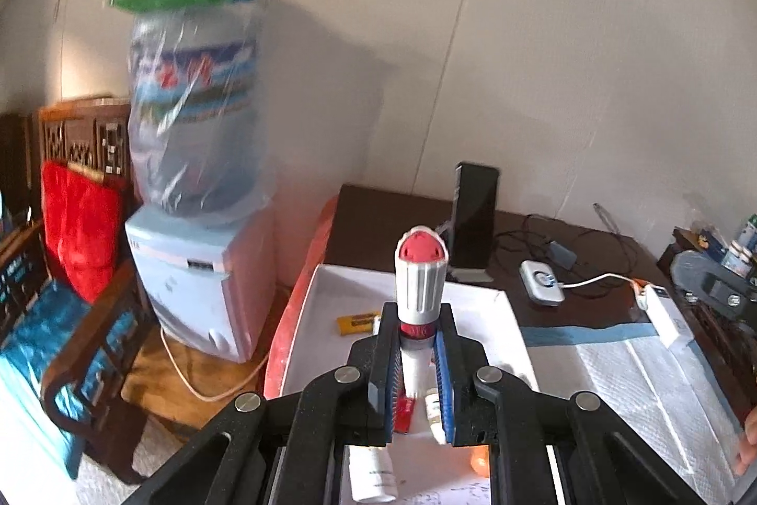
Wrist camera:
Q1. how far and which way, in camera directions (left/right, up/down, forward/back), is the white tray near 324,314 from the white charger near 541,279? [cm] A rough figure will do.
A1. left by 32, down by 2, back by 14

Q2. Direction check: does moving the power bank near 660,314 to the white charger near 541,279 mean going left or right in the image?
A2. left

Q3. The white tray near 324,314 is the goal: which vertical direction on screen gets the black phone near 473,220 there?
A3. down

